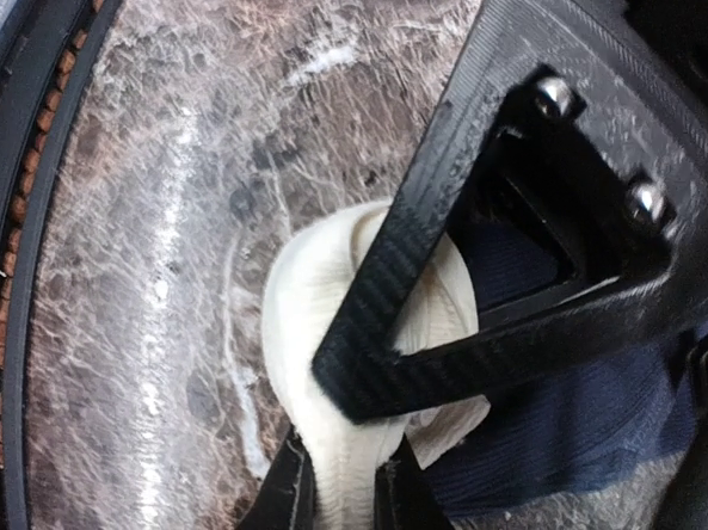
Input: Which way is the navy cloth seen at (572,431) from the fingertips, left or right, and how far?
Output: right 7.2 cm
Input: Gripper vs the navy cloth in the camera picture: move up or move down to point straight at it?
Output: down
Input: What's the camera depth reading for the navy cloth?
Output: around 10.4 cm
